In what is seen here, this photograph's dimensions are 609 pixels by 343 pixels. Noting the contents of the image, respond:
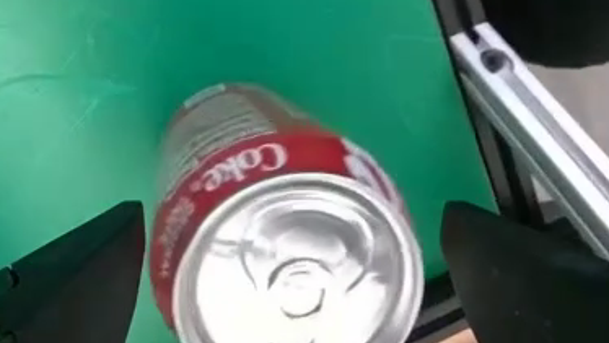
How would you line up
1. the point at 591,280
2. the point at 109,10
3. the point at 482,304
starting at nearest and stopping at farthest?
the point at 591,280
the point at 482,304
the point at 109,10

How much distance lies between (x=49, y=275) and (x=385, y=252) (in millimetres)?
64

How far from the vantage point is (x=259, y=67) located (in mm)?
223

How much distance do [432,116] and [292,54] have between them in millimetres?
77

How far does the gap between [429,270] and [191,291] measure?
0.201 m

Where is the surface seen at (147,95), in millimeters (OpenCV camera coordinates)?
(-65, -31, 210)

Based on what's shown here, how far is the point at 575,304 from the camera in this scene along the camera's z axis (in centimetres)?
7.6

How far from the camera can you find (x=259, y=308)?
0.341ft

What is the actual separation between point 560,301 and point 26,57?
0.191 metres

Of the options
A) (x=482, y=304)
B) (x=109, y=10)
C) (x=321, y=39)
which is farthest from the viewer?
(x=321, y=39)

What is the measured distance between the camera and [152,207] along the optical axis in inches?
8.72

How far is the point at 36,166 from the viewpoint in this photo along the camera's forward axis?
0.663 ft

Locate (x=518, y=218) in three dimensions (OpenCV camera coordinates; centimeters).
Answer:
(10.4, 2.3, 27.5)

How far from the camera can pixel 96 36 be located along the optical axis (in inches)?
7.76

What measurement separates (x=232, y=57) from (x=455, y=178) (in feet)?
0.421

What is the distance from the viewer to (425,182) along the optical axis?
26.7 centimetres

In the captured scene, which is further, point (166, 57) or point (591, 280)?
point (166, 57)

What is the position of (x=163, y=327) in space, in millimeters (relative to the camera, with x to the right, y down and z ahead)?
(-65, 71, 240)

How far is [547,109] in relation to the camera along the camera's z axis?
0.707ft

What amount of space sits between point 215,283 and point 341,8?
16.2 cm

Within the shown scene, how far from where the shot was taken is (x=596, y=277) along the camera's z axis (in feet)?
0.253

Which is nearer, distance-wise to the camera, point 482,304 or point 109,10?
point 482,304

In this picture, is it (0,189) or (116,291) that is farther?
(0,189)
